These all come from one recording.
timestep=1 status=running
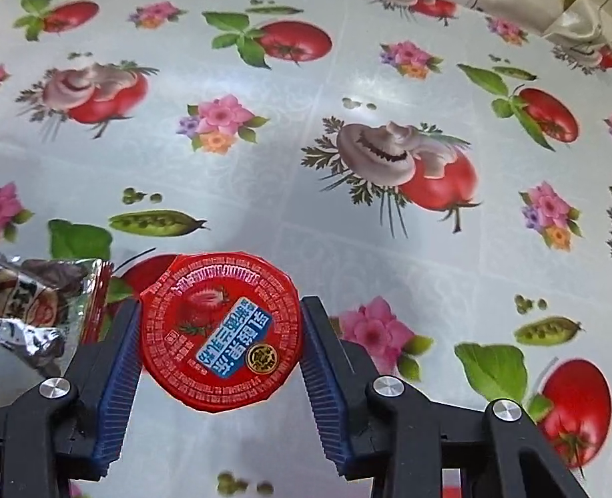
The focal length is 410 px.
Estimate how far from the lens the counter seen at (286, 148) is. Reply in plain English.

26.0 cm.

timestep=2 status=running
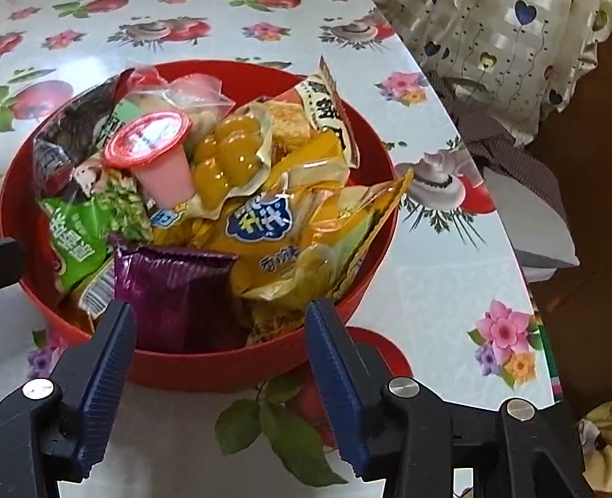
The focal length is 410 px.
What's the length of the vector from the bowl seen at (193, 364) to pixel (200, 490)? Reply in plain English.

About 6.7 cm.

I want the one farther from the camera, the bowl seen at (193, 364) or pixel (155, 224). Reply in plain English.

Pixel (155, 224) is the farther one.

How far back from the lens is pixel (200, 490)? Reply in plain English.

Pixel (200, 490) sits about 16.0 cm away.

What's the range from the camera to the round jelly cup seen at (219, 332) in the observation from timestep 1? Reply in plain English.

Around 11.1 cm.

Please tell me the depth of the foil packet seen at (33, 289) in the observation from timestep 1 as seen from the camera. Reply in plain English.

About 14.7 cm from the camera.

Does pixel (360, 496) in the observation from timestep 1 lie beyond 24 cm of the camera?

no

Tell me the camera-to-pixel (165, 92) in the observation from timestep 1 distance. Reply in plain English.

I'd say 27.7 cm.

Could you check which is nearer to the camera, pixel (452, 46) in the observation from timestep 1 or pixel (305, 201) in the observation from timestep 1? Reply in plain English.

Pixel (305, 201) in the observation from timestep 1.

